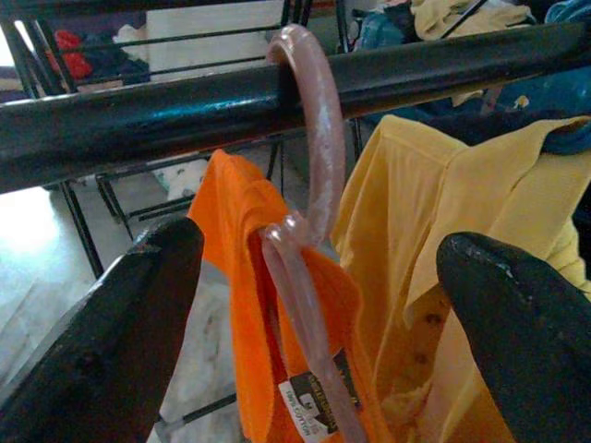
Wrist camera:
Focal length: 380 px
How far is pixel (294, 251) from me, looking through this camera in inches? 4.4 inches
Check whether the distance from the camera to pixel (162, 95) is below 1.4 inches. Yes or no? No
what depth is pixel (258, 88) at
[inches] 3.6 inches
